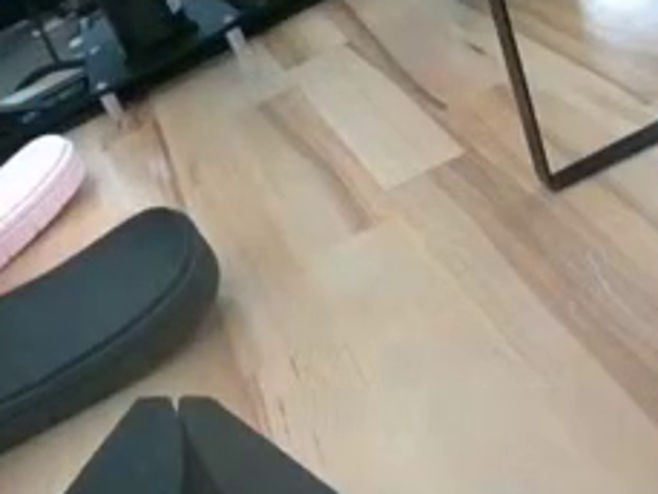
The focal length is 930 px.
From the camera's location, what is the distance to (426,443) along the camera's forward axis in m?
0.33

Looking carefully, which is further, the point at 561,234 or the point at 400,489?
the point at 561,234

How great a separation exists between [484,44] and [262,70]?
0.547 feet

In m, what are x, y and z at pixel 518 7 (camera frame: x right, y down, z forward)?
(0.106, -0.141, 0.591)

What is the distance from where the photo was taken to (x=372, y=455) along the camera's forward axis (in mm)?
330

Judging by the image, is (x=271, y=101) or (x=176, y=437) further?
(x=271, y=101)

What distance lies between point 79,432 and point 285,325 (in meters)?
0.10

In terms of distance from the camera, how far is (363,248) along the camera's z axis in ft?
1.44

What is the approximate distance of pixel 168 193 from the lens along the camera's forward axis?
559 millimetres

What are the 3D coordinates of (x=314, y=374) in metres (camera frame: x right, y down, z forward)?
(-0.007, 0.051, 0.376)

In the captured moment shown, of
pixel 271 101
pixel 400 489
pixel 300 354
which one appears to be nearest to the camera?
pixel 400 489

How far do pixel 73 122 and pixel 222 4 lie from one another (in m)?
0.15

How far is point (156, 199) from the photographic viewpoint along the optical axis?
563mm

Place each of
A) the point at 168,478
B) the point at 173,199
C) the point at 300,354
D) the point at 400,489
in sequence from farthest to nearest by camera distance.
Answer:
the point at 173,199, the point at 300,354, the point at 400,489, the point at 168,478

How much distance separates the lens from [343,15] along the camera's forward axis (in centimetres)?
69.5

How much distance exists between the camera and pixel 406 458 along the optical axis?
325 millimetres

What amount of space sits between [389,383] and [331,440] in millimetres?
32

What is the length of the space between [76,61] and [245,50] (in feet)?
0.62

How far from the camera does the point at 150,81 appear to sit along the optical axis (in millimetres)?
725

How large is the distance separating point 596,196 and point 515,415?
0.12 m

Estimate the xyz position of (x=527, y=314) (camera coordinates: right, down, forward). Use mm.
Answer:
(69, 25, 365)

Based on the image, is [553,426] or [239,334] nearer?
[553,426]

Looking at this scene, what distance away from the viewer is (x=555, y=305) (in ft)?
1.19
